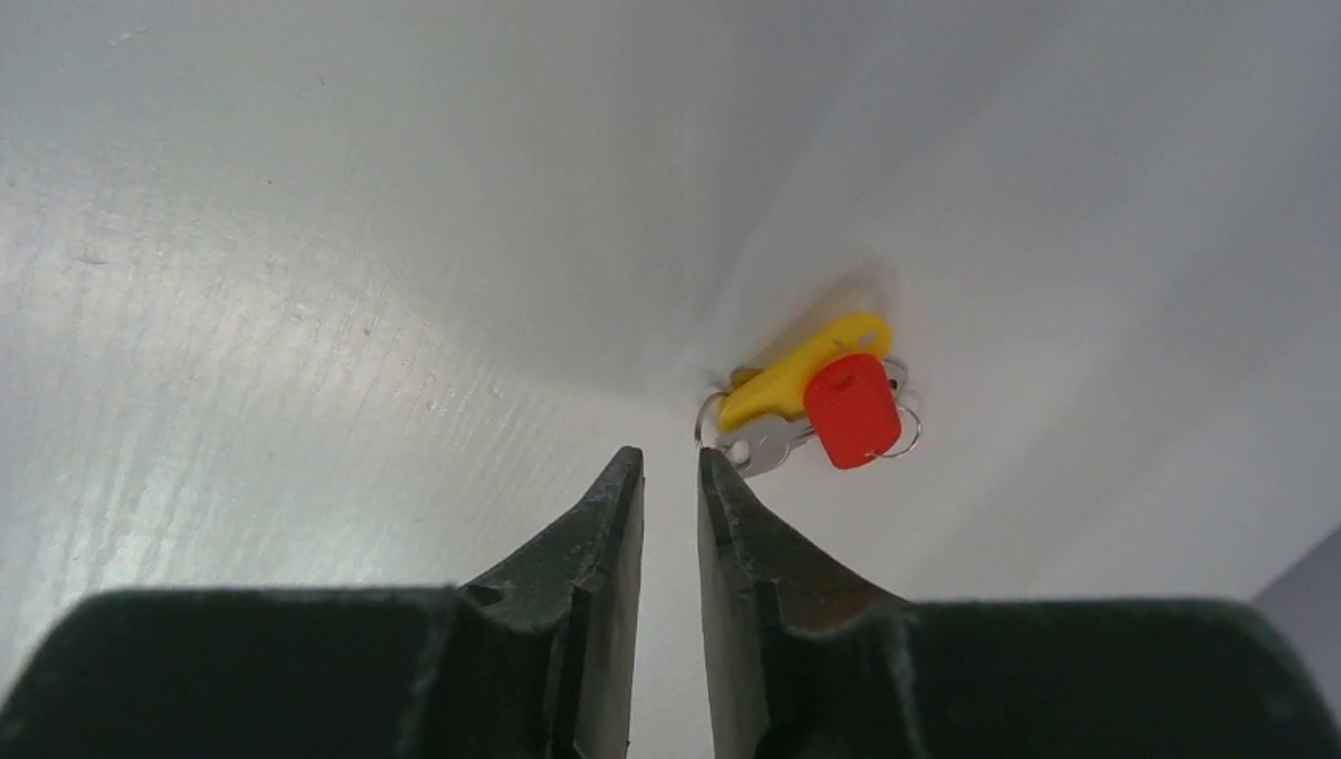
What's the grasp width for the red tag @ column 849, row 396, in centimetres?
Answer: 2.2 centimetres.
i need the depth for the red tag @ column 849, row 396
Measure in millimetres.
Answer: 172 millimetres.
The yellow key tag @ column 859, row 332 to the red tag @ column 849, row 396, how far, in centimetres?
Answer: 1.6 centimetres.
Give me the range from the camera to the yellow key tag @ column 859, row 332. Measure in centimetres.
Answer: 17.1 centimetres.
